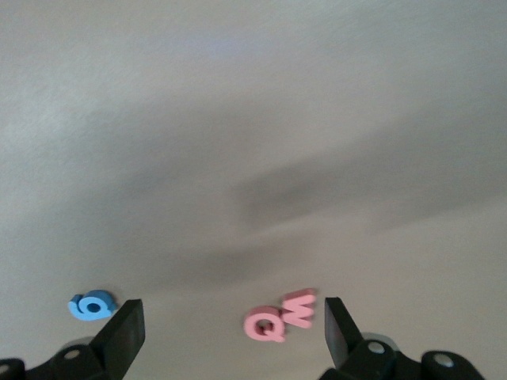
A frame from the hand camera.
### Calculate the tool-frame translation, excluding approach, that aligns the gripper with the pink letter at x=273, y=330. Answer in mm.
You'd move 27 millimetres right and 67 millimetres down.

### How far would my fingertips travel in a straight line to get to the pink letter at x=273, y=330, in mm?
111 millimetres from the fingertips.

